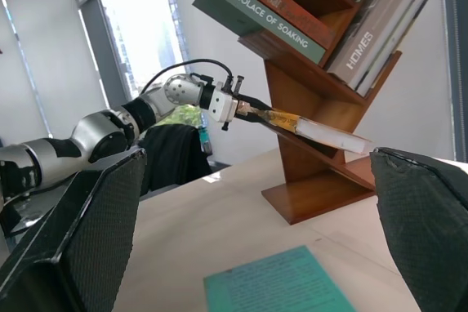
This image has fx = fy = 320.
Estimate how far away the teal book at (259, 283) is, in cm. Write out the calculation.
Real size ≈ 16.4 cm
Opposite edges: (204, 283), (334, 283)
Size in pixels = 334 - 204 = 130 px
Distance = focal length · real size / size in pixels = 320 · 16.4 / 130 = 40.4 cm
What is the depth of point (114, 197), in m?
0.08
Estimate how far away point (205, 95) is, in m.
0.55
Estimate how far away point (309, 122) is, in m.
0.47
